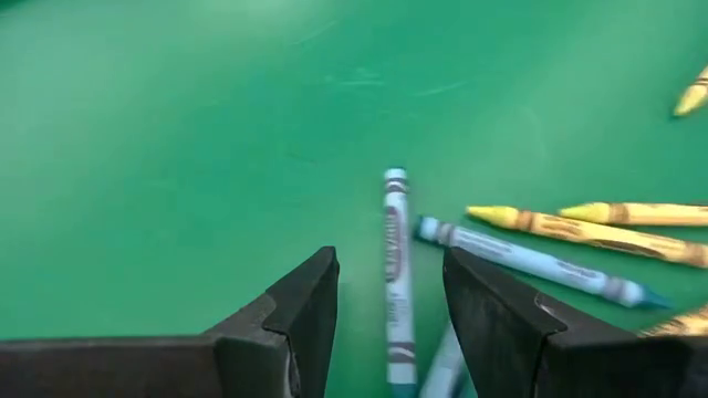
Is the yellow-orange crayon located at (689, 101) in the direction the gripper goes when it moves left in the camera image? no
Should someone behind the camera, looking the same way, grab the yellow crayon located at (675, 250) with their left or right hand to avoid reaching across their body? right
